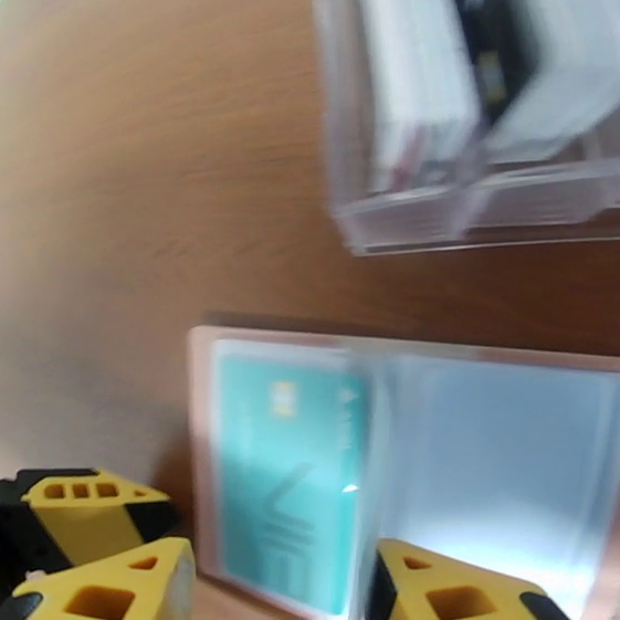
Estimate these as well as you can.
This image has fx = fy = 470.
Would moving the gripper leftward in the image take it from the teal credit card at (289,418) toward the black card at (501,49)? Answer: No
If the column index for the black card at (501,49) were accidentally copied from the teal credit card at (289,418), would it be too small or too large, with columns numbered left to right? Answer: Too small
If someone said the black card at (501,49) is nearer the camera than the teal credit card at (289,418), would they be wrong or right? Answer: Right
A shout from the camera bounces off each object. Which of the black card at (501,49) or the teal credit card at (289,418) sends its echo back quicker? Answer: The black card
